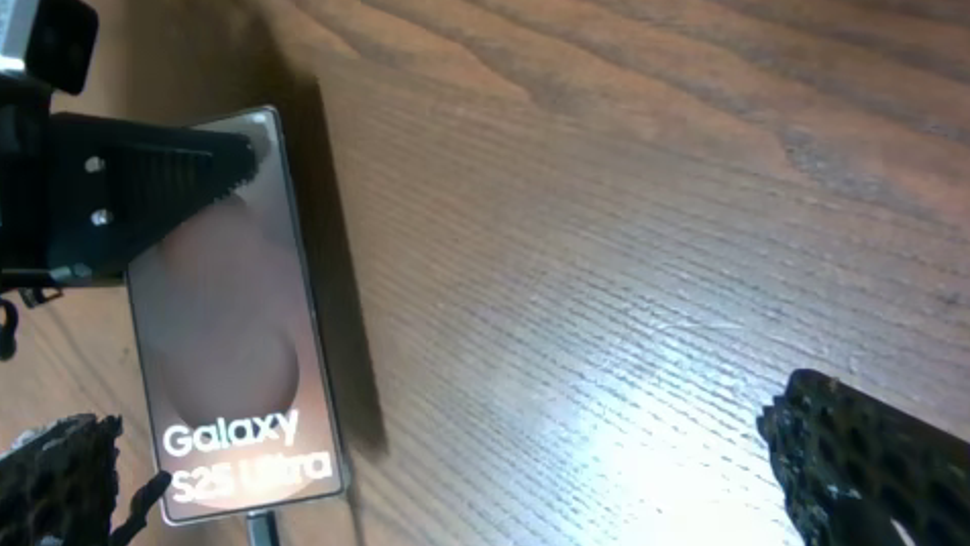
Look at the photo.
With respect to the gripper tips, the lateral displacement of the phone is 8 centimeters to the left.
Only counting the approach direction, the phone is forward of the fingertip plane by 15 centimeters.
